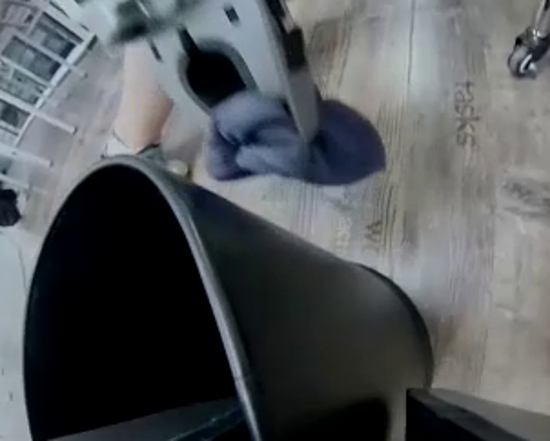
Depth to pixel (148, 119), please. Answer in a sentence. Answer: The camera is 455 mm from pixel (148, 119).
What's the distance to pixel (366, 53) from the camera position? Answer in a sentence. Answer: Pixel (366, 53) sits about 392 mm away.
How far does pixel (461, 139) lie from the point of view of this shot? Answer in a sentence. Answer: I'd say 265 mm.
